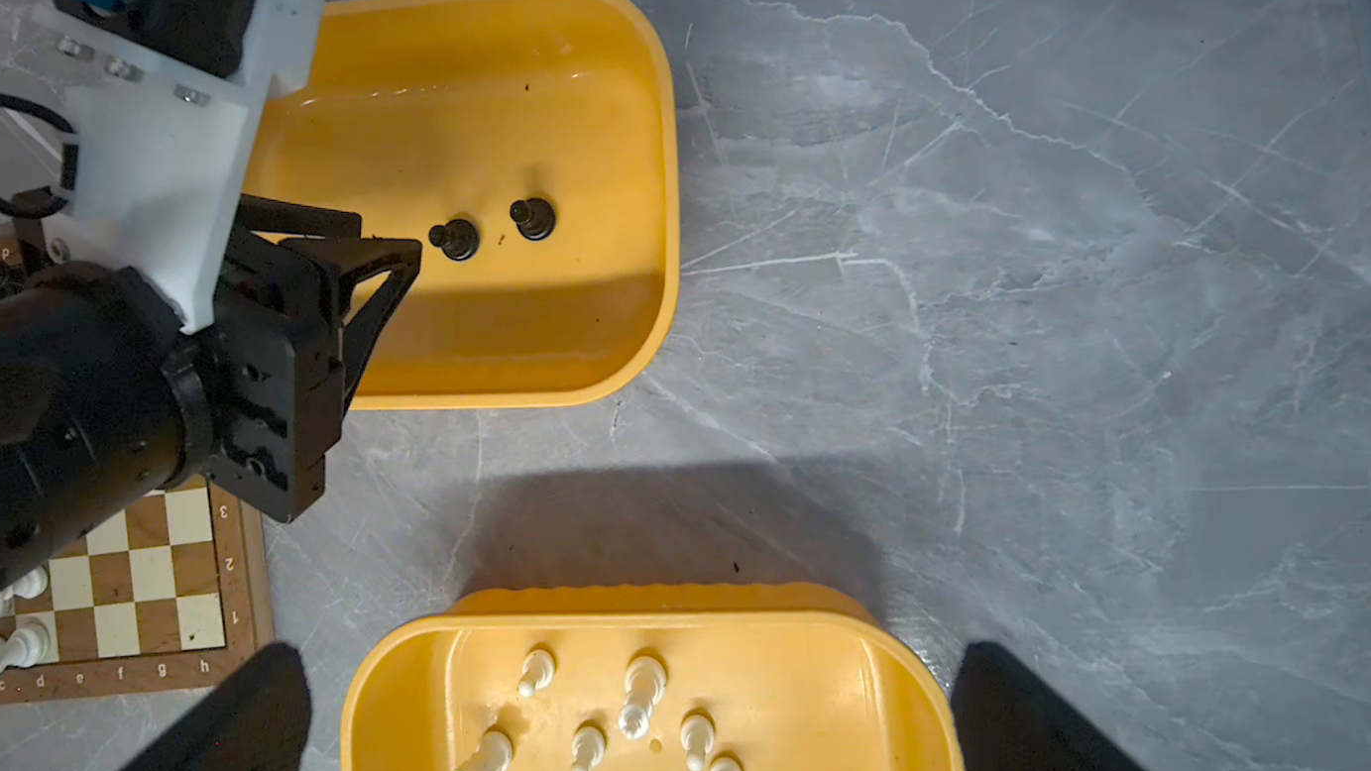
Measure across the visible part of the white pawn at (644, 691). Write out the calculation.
Physical size ≈ 3.9 cm
Edges: (636, 739), (651, 655)
Size in the image = √((651 - 636)² + (739 - 655)²) = 85 px
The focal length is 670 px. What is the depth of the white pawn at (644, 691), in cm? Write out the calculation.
Depth = focal length · physical size / size in the image = 670 · 3.9 / 85 = 30.7 cm
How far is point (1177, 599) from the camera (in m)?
0.285
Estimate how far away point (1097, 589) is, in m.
0.291
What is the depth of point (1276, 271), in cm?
28.4
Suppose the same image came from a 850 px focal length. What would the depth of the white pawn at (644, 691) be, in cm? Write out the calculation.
Depth = focal length · physical size / size in the image = 850 · 3.9 / 85 = 39.0 cm
